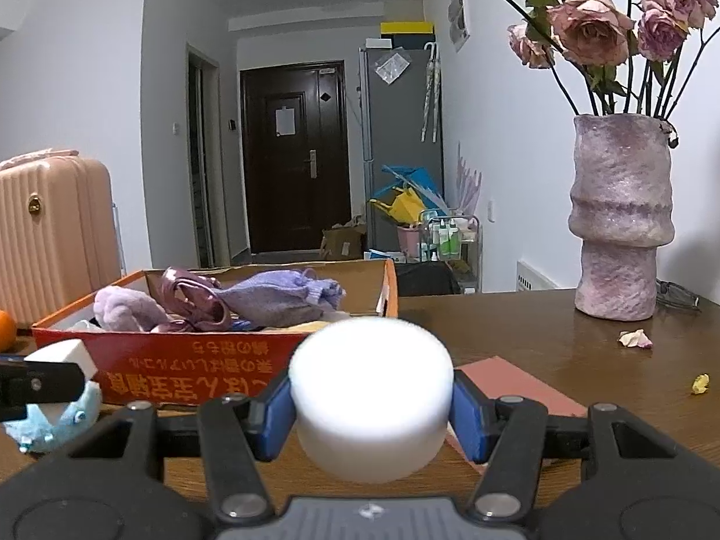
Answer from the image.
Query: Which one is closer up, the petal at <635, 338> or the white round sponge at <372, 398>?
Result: white round sponge
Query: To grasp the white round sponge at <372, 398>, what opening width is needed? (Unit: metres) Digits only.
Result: 0.046
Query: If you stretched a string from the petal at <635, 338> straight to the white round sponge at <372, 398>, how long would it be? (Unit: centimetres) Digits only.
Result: 37.2
